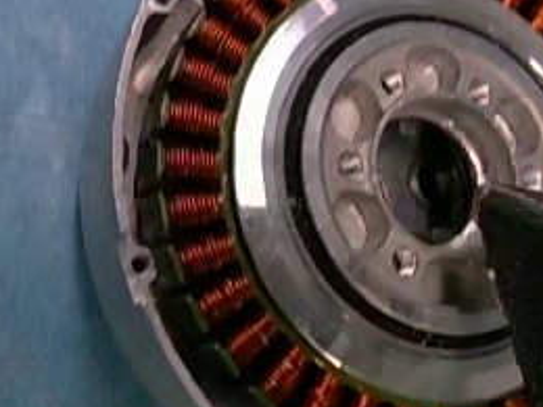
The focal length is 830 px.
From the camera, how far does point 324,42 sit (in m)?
0.12

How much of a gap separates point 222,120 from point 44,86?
0.114ft

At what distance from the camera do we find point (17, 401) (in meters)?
0.12

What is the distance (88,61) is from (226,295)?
4.9 cm

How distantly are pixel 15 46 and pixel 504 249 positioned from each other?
77 millimetres

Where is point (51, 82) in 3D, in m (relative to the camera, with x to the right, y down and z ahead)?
(-0.035, -0.019, 0.129)

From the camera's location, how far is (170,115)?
11.0 cm

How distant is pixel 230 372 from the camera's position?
10.8 centimetres

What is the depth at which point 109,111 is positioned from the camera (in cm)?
10.8

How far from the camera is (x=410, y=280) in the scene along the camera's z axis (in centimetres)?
11.5

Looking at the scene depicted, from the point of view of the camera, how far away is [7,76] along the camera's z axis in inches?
4.95

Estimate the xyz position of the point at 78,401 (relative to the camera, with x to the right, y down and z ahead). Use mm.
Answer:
(-29, 30, 124)

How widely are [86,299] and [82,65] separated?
3.8 cm

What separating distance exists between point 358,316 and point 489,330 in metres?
0.02

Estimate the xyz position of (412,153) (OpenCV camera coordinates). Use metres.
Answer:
(0.018, -0.007, 0.117)

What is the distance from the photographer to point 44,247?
0.409 ft

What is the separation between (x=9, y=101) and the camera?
0.12 meters

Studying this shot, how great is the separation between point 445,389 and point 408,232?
0.02 meters
